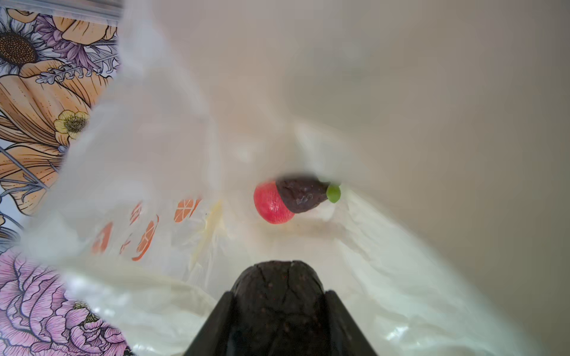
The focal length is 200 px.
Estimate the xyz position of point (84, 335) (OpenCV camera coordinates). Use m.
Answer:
(-0.456, 0.321, 0.464)

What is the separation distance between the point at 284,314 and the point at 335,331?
19 millimetres

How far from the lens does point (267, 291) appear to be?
8.3cm

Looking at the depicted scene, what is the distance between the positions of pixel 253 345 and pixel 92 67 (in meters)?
0.634

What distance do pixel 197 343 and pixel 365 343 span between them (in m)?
0.054

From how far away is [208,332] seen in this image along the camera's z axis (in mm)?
69

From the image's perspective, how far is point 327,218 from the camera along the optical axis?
0.771 ft

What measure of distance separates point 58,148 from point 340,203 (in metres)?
0.581

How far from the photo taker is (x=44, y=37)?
0.404 m

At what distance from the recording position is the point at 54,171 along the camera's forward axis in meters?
0.421

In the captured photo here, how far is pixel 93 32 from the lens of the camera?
0.445 meters

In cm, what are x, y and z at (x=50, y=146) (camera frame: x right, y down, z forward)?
(-47.6, -8.4, 41.6)

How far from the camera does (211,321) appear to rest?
7.4 centimetres

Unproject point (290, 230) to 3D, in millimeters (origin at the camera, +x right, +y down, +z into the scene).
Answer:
(16, 59, 295)

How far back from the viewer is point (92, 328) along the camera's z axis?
471 millimetres

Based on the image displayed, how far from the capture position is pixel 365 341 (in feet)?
0.212

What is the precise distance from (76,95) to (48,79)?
0.146 feet

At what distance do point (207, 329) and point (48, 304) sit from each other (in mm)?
619
